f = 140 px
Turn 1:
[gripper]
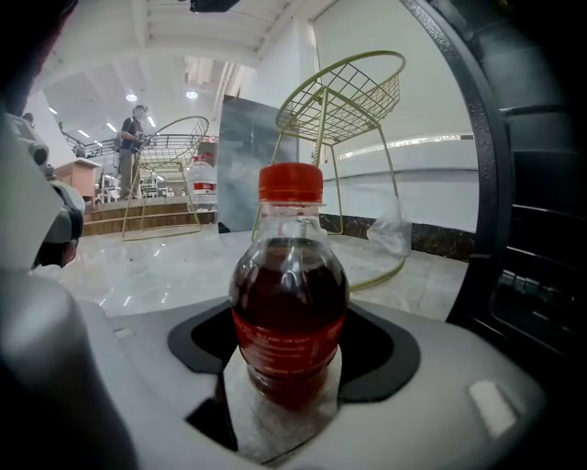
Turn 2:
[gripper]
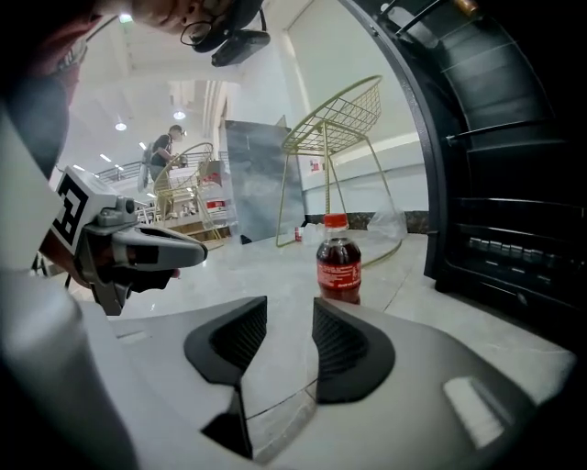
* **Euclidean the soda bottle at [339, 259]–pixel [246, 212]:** 75 cm
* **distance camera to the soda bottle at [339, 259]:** 16 cm
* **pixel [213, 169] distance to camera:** 120 cm
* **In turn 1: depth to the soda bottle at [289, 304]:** 6 cm
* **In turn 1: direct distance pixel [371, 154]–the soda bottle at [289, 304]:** 67 cm
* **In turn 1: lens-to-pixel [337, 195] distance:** 70 cm
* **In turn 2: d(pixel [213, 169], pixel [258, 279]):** 130 cm
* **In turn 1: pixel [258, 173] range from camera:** 76 cm
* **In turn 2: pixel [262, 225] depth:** 88 cm
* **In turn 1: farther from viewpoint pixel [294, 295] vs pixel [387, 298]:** pixel [387, 298]
